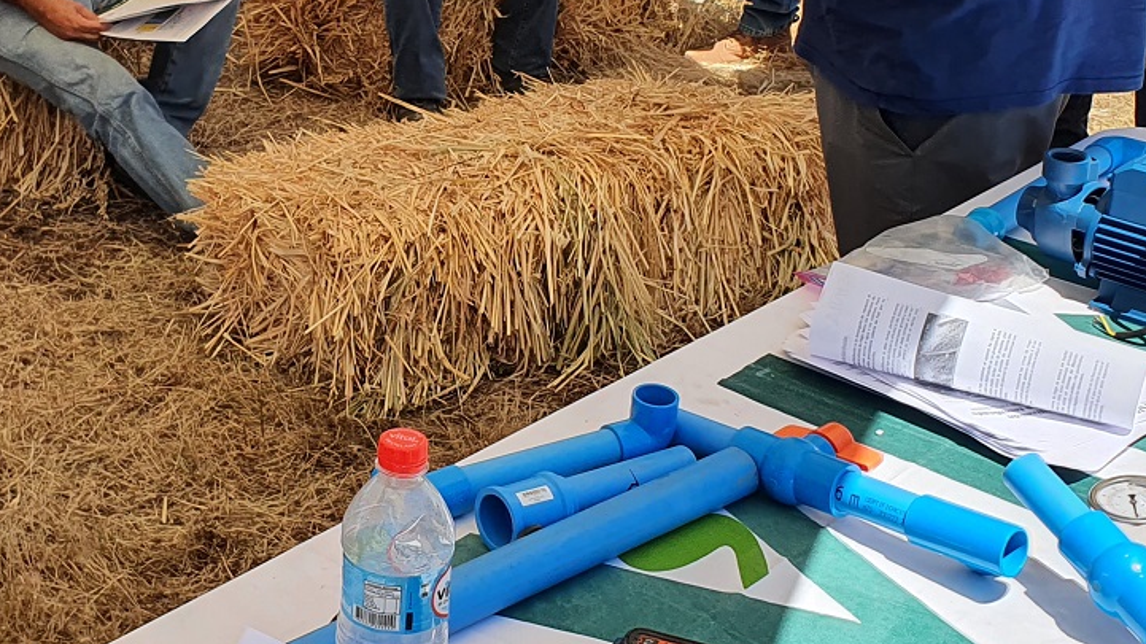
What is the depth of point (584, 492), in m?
1.575
